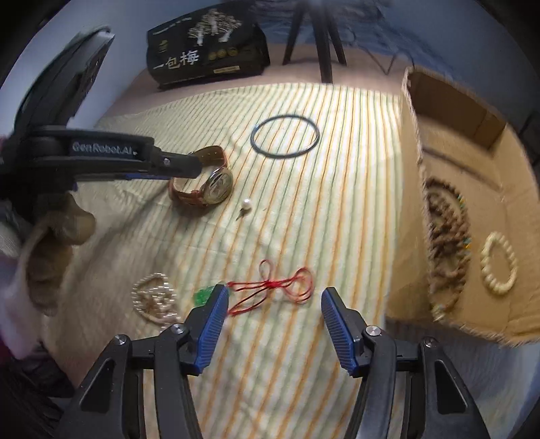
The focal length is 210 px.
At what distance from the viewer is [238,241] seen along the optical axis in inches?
6.12

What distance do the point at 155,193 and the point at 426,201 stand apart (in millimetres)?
227

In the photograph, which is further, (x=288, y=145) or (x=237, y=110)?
(x=237, y=110)

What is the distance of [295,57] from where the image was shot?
297 mm

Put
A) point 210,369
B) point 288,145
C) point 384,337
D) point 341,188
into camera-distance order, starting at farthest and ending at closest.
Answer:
point 288,145
point 341,188
point 210,369
point 384,337

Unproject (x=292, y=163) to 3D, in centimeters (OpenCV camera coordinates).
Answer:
(1.9, -6.3, 17.7)

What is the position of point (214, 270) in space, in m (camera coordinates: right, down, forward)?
(-0.043, 0.027, 0.150)

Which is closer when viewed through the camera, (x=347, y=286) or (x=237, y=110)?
(x=347, y=286)

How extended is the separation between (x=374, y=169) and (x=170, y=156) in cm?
16.9

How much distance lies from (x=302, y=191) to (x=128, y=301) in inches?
7.22

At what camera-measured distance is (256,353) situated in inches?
4.86

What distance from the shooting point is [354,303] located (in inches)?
4.98

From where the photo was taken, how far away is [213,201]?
0.550 ft

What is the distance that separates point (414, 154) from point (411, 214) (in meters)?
0.039

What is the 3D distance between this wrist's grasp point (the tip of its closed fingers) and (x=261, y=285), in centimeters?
1.5

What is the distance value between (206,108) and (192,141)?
0.071 m

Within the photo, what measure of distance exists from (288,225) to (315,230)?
21 mm

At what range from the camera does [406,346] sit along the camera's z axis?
66mm

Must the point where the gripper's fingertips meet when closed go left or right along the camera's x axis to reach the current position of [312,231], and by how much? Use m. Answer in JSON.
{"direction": "right", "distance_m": 0.028}

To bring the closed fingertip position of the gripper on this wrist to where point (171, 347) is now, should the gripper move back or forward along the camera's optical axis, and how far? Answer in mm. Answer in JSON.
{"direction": "back", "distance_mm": 66}

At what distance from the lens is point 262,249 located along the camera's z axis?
0.150 metres

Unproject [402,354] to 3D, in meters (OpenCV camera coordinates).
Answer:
(0.054, 0.049, 0.062)

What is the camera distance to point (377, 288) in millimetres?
127

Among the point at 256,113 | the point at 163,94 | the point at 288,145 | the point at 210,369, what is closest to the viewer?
the point at 210,369

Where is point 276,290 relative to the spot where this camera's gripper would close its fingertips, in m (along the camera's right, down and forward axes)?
(0.002, 0.002, 0.009)

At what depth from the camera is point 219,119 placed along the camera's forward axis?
0.222 metres
